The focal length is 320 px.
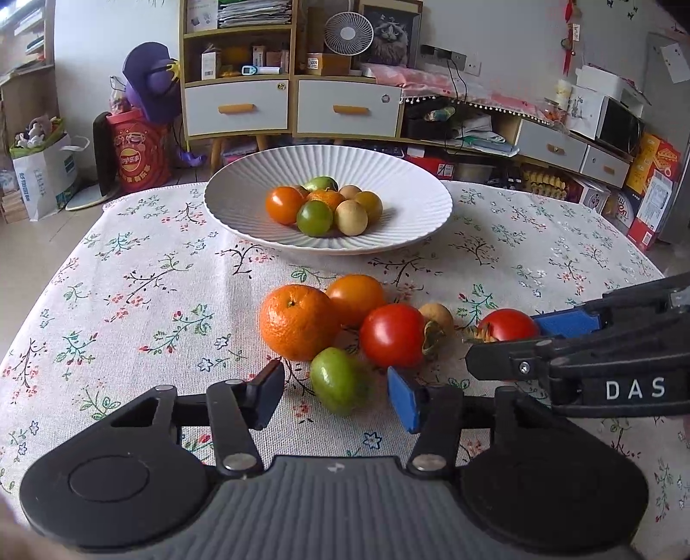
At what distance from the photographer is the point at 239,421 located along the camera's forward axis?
7.9 cm

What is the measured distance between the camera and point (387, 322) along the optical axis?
16.1 cm

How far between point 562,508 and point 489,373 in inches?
3.63

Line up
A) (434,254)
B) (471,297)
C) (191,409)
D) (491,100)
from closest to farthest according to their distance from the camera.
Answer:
1. (191,409)
2. (471,297)
3. (434,254)
4. (491,100)

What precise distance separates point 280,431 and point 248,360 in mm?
47

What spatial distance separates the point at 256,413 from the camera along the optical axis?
4.11 inches

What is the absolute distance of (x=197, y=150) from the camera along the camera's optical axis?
1.04m

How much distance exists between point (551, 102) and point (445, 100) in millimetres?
743

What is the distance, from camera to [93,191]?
40.96 inches

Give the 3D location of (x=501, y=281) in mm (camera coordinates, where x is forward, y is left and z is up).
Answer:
(236, -134, 11)

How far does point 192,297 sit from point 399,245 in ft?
0.46

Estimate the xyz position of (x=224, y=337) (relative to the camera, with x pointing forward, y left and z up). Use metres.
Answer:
(0.183, 0.066, -0.025)

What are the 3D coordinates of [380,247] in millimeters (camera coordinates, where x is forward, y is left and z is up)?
(187, -26, 28)

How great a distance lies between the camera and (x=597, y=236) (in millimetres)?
340

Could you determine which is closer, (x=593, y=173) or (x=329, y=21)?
(x=329, y=21)

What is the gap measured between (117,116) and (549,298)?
4.366 feet

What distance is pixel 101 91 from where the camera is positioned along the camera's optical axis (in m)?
0.90

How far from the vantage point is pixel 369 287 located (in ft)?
0.61

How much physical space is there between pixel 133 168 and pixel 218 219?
3.736 feet

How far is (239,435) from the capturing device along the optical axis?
7.2 centimetres

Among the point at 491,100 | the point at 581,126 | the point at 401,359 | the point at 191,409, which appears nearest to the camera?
the point at 191,409

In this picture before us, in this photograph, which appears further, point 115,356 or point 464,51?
point 464,51

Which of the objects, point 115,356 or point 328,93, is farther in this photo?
point 328,93
